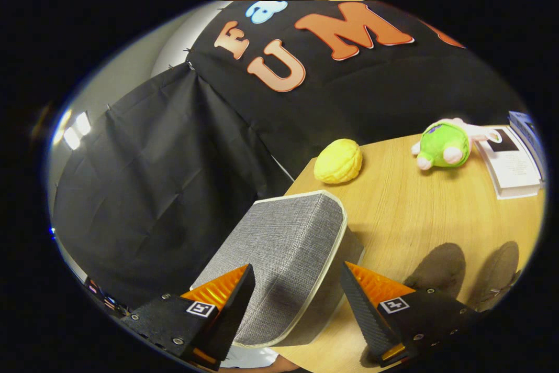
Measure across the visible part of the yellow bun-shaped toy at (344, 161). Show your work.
True span ≈ 13.9 cm
Edge pixels: (315, 161), (361, 161)
Span in the image = 361 − 315 = 46 px
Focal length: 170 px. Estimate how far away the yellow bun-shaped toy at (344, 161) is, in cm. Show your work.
Distance from the camera = focal length × true span ÷ span in the image = 170 × 13.9 ÷ 46 = 51.4 cm
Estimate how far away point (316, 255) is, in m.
0.188
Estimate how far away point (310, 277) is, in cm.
17.6
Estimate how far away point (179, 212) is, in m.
0.766
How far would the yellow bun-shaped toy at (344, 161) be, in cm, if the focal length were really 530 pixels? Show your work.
Distance from the camera = focal length × true span ÷ span in the image = 530 × 13.9 ÷ 46 = 160.2 cm
